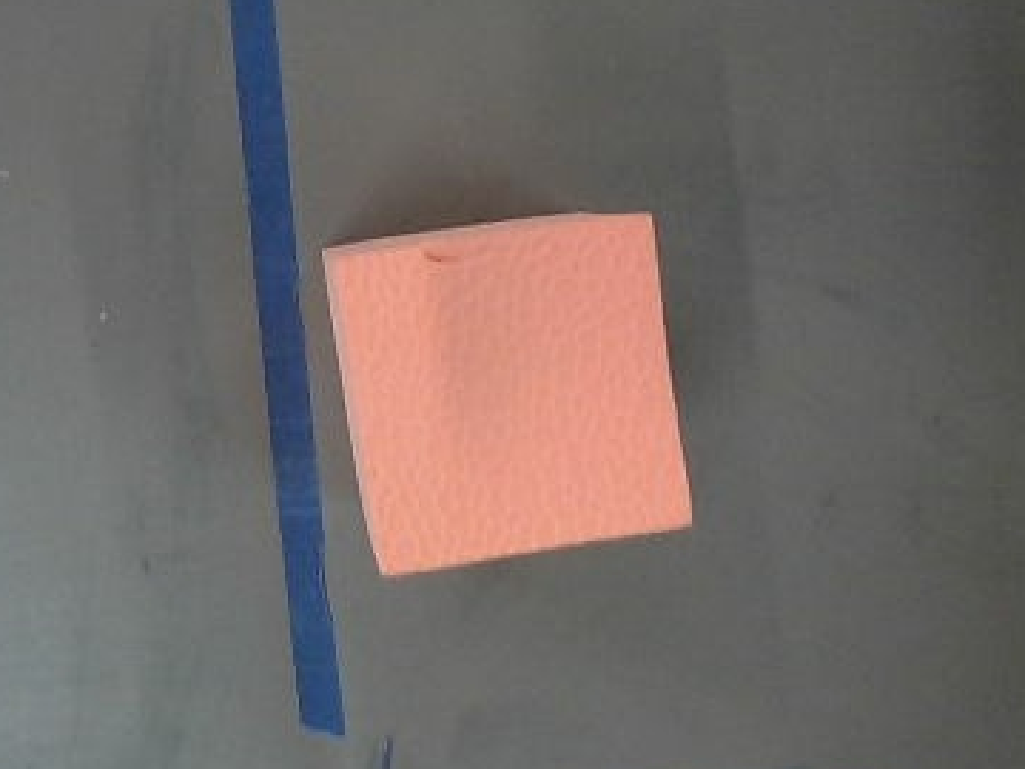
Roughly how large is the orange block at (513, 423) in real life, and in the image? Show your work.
Real size ≈ 6.1 cm
Edges: (486, 227), (532, 551)
Size in the image = √((532 − 486)² + (551 − 227)²) = 327 px
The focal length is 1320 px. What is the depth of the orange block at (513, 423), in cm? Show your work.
Distance = focal length × real size ÷ size in the image = 1320 × 6.1 ÷ 327 = 24.6 cm
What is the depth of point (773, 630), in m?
0.32
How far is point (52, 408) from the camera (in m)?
0.30
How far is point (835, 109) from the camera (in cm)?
30.2
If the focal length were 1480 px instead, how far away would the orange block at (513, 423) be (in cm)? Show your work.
Distance = focal length × real size ÷ size in the image = 1480 × 6.1 ÷ 327 = 27.6 cm
